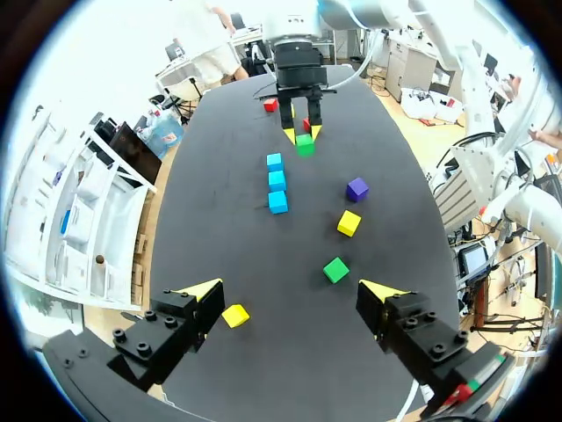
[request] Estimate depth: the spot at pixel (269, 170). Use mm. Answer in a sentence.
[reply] Seen from the camera, the spot at pixel (269, 170) lies at a depth of 390 mm.
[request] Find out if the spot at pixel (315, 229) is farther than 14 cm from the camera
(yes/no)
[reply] Yes.
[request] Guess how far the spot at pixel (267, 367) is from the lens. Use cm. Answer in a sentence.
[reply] In this image, the depth of the spot at pixel (267, 367) is roughly 24.7 cm.
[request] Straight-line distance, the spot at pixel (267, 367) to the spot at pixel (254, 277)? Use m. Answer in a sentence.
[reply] The spot at pixel (267, 367) and the spot at pixel (254, 277) sit about 0.178 m from each other.
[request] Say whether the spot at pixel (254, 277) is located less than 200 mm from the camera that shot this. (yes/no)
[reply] No.
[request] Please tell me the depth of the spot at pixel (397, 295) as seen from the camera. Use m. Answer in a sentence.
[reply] Along the camera's viewing axis, the spot at pixel (397, 295) is 0.075 m out.
